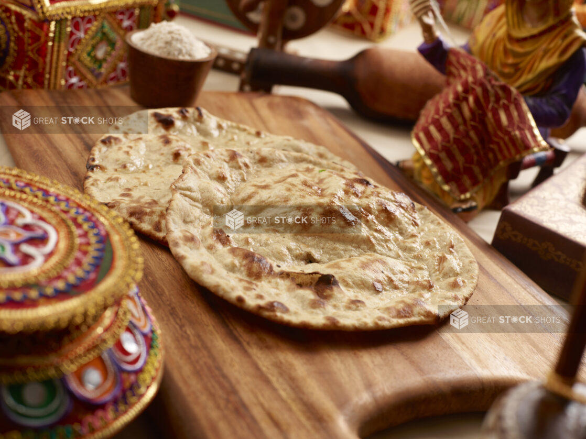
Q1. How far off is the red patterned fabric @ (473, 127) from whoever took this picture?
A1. The distance between the lens and the red patterned fabric @ (473, 127) is 75.1 centimetres.

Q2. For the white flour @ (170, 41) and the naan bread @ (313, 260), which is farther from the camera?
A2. Between the white flour @ (170, 41) and the naan bread @ (313, 260), the object deeper in the scene is the white flour.

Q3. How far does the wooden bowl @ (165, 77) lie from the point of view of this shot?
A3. As far as I can tell, the wooden bowl @ (165, 77) is 71.4 centimetres from the camera.

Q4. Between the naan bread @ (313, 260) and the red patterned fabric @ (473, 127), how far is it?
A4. The distance separating the red patterned fabric @ (473, 127) and the naan bread @ (313, 260) is roughly 25.2 centimetres.

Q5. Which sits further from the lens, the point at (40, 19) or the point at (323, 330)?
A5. For the point at (323, 330) versus the point at (40, 19), the deeper object is the point at (40, 19).

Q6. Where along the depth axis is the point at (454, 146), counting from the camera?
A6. The distance from the camera to the point at (454, 146) is 75.4 centimetres.

